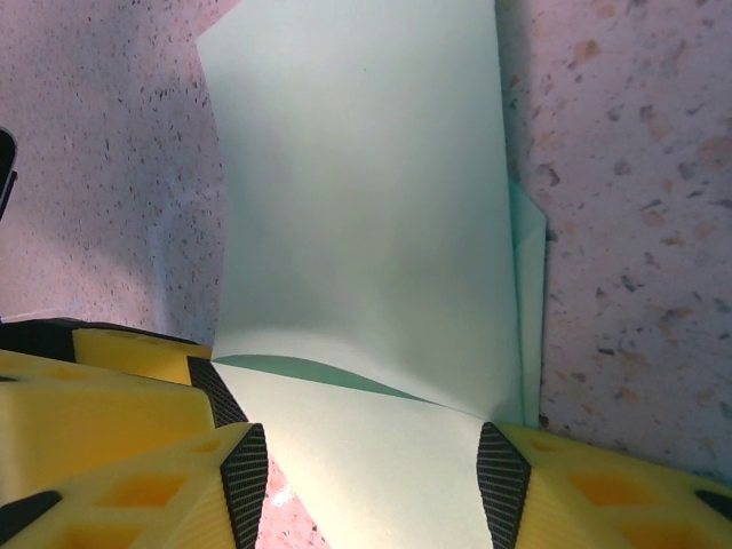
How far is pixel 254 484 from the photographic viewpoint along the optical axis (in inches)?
3.36

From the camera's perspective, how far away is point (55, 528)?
55 millimetres

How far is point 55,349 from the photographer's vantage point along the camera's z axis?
0.141 m

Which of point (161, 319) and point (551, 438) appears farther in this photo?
point (161, 319)

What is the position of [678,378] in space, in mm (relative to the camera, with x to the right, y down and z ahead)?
(49, 15, 69)

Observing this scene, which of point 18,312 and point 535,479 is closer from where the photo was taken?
point 535,479

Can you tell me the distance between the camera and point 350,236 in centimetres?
11.0

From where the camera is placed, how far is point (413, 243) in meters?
0.098

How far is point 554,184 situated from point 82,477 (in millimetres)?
89

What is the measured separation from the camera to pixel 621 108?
68mm

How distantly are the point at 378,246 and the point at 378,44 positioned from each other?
0.044m

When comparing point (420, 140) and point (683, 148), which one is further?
point (420, 140)

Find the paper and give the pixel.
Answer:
[355, 206]

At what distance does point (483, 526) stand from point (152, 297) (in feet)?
0.551

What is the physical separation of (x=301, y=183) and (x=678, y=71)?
8.4 cm

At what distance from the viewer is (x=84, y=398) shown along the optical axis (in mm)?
84

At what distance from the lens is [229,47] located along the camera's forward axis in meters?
0.132

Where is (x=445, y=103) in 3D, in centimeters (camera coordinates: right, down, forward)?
(1.5, -3.4, 8.7)
